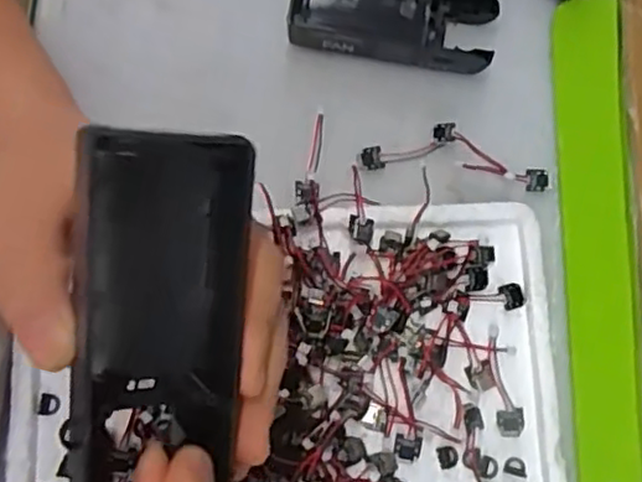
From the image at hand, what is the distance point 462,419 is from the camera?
0.35 m

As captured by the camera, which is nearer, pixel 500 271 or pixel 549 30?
pixel 500 271

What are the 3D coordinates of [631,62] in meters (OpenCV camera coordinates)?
(0.164, -0.094, 0.390)

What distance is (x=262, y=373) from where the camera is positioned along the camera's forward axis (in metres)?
0.22

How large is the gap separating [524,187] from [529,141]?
26 mm

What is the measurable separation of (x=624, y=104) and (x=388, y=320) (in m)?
0.17

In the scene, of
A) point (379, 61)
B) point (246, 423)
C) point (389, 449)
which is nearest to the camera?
point (246, 423)

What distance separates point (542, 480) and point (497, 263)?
0.10 meters

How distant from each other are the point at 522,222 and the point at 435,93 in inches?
3.40

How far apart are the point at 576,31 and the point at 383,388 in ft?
0.73

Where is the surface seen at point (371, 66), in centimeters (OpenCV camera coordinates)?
(2.8, -9.6, 40.6)

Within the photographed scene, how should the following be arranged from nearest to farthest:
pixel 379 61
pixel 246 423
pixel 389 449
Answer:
pixel 246 423 → pixel 389 449 → pixel 379 61

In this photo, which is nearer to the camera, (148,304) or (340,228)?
(148,304)

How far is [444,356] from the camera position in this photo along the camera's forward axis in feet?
1.17

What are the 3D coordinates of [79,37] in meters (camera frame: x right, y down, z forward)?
(-0.130, -0.110, 0.404)

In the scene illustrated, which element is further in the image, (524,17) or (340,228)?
(524,17)

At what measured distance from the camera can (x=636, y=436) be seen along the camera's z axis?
355 mm

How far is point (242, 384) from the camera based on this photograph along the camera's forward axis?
21.5cm

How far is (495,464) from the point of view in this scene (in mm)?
347

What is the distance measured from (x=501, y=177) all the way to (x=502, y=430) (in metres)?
0.13

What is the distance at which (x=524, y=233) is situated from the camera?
371 mm

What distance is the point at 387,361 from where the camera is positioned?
354 mm

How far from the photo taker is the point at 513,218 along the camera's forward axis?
14.66 inches
